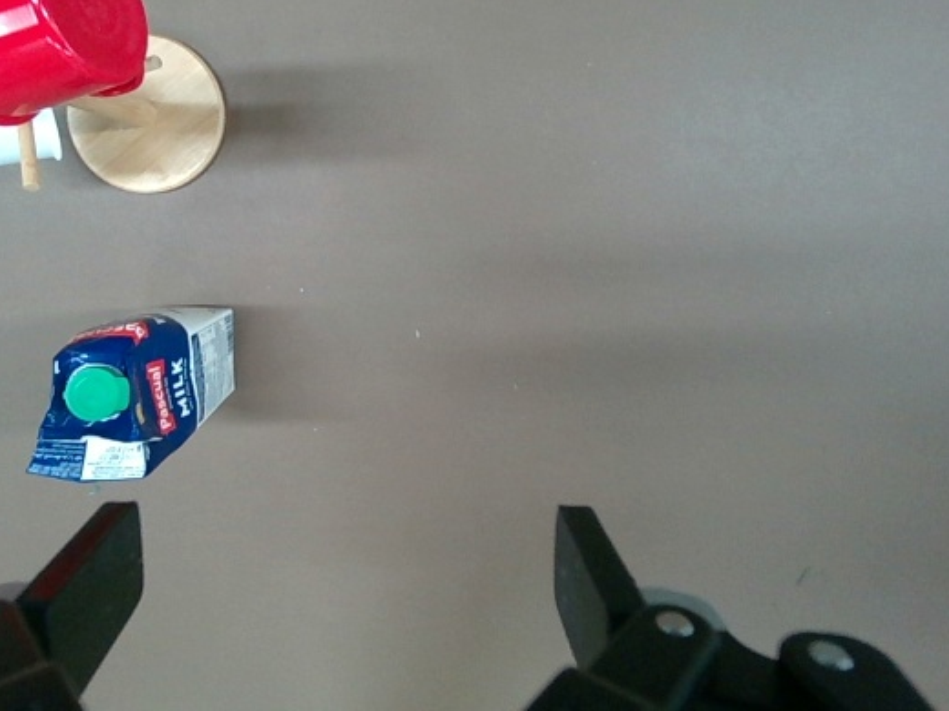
[INFO] the red cup range from camera: 272 millimetres
[INFO] the red cup in-plane gripper correction: left: 131 millimetres, then up: 152 millimetres
